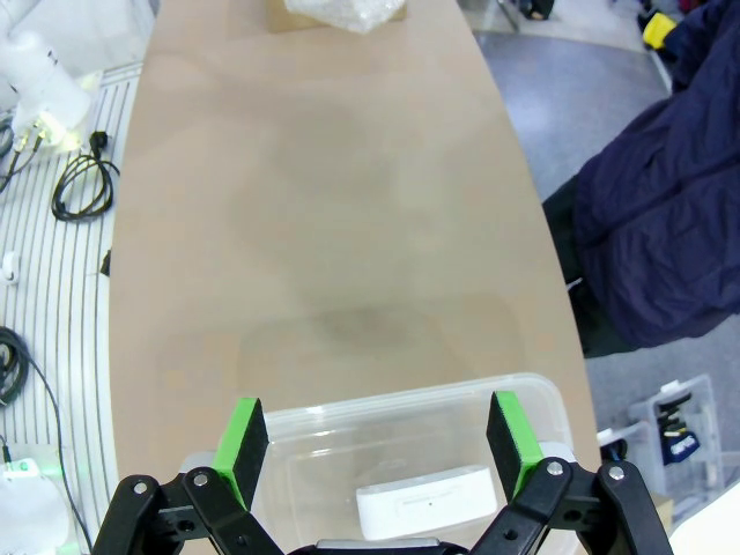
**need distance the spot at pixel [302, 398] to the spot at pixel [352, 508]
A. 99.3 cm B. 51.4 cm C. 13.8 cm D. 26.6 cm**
C.

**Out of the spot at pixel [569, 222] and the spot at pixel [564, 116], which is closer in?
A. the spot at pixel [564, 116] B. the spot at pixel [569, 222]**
B.

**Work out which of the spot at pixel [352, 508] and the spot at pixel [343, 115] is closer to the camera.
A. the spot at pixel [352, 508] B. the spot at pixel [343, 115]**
A.

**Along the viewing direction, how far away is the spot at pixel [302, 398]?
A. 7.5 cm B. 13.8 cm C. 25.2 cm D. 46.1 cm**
D.

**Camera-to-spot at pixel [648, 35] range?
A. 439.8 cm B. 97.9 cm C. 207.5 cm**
C.

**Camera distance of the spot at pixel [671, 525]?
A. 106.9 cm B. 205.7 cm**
A.

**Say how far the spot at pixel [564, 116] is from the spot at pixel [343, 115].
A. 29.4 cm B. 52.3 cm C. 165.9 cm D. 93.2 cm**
C.

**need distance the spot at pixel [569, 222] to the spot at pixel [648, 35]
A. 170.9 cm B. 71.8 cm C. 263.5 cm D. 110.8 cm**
C.

